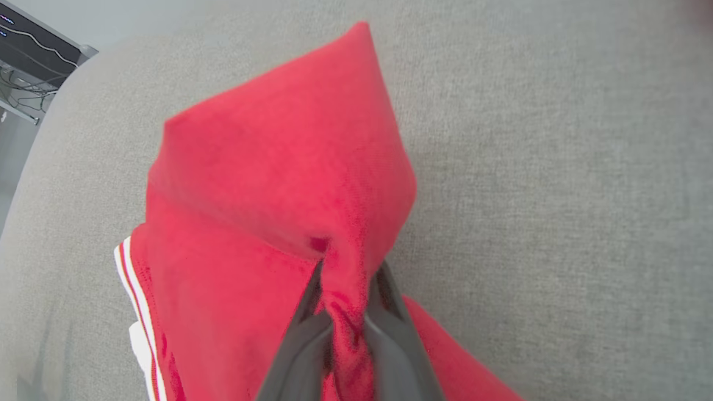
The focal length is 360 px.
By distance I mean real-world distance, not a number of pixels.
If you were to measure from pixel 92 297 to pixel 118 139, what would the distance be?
14.9 centimetres

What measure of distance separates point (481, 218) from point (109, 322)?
0.944ft

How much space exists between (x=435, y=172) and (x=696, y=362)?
0.110 meters

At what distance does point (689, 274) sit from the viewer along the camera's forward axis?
11.1 centimetres

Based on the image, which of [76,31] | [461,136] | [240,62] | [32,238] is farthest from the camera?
[76,31]

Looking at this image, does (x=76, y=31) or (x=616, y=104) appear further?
(x=76, y=31)

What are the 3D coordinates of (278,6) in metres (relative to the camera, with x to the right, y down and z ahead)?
(-0.060, -0.147, 0.286)

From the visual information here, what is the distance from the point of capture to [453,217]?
0.505 feet

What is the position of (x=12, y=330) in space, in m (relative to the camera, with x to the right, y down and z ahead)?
(-0.373, 0.139, 0.359)

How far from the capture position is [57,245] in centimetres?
34.8

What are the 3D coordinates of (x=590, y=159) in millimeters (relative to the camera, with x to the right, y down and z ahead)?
(86, -15, 136)

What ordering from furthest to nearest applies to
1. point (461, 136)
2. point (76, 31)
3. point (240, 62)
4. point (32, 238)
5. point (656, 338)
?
point (76, 31) > point (32, 238) > point (240, 62) > point (461, 136) > point (656, 338)

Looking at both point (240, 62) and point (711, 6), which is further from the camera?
point (240, 62)

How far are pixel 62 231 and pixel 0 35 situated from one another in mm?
1283

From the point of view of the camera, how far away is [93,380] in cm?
26.5

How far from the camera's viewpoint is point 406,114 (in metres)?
0.189

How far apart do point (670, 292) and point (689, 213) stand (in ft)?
0.087

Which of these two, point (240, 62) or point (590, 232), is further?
point (240, 62)

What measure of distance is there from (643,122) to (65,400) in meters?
0.431

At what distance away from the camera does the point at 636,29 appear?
14.6 cm

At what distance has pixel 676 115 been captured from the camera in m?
0.127

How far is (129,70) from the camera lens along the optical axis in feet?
1.266

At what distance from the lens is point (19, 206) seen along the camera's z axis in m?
0.446
